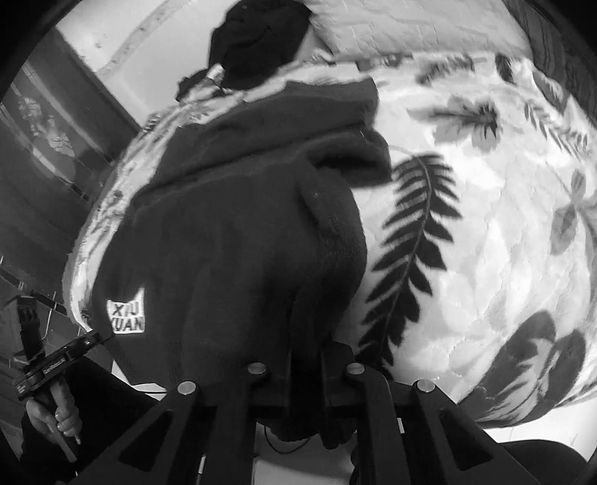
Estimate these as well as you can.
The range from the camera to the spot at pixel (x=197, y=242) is 179mm.
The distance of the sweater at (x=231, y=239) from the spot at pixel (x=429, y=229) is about 140mm.
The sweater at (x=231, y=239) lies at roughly 163mm from the camera.
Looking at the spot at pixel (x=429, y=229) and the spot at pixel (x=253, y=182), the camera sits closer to the spot at pixel (x=429, y=229).
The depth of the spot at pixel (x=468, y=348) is 100mm.
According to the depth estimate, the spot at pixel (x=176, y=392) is 60mm from the camera.
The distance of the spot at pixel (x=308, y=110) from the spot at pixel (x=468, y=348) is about 268mm.
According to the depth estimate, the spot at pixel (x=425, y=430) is 47mm from the camera.
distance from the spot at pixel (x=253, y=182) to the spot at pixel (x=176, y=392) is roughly 160mm
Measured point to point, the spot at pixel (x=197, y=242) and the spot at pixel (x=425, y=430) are 194mm apart.
